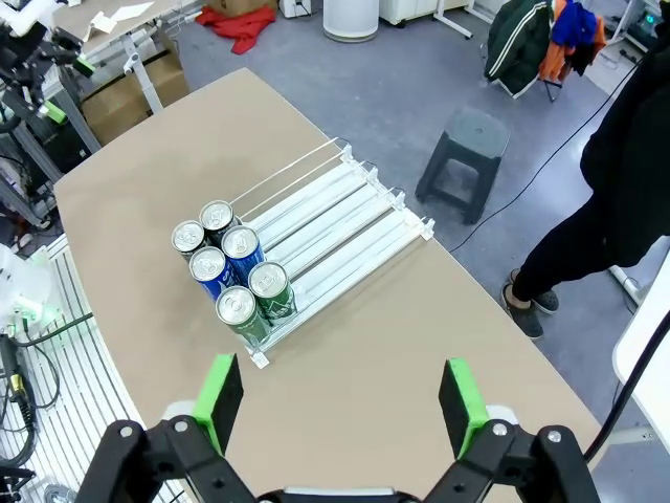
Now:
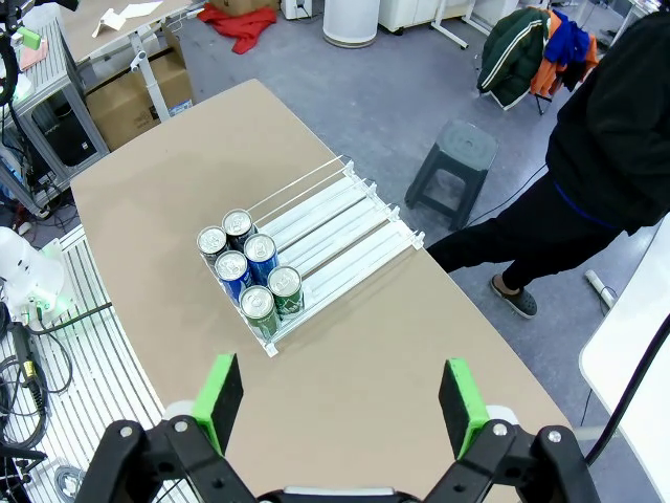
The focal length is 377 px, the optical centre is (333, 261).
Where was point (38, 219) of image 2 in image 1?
[39, 230]
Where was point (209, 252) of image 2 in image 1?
[185, 249]
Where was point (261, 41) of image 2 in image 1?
[260, 40]
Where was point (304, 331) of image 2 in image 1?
[298, 337]
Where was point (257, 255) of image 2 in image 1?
[236, 250]
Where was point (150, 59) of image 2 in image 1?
[145, 62]
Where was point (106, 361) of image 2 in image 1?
[92, 373]
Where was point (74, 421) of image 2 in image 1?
[62, 437]
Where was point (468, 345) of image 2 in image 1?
[489, 347]
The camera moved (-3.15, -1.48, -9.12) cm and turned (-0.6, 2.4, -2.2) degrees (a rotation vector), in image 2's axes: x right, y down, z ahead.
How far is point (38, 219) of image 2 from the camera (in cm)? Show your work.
Match in image 1: (39, 230)
Lens distortion: too large to triangulate
Depth ~ 171.5 cm
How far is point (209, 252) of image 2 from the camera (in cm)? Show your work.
Match in image 1: (185, 249)
Lens distortion: too large to triangulate
Depth ~ 60.6 cm
